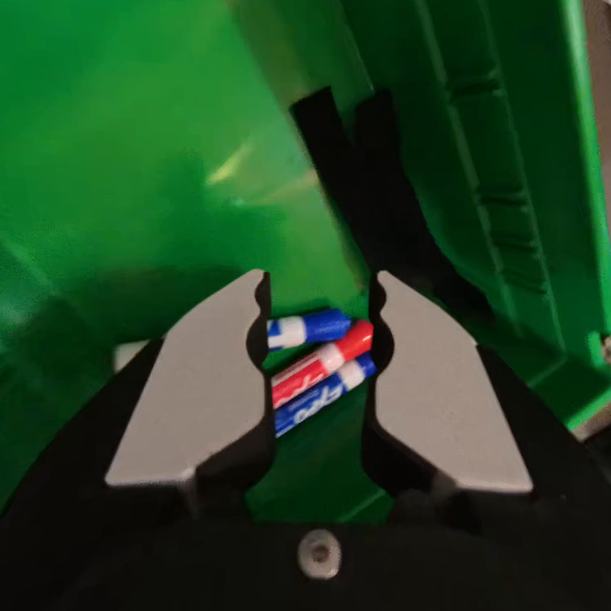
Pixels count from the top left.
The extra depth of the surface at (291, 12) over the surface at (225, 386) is 8.3cm.
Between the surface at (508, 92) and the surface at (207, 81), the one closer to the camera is the surface at (508, 92).
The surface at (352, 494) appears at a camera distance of 18.7cm.
